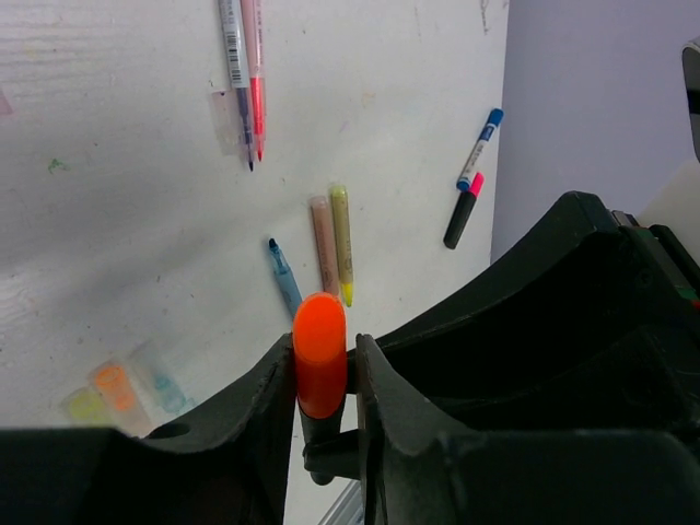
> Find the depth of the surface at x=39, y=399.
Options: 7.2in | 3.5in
7.2in
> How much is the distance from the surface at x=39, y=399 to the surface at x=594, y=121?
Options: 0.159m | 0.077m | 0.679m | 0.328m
0.679m
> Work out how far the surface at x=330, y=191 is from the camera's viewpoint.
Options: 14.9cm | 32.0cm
32.0cm
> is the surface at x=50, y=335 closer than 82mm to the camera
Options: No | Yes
No
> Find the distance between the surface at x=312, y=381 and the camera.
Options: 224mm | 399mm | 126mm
126mm
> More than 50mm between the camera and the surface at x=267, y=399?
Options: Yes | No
Yes
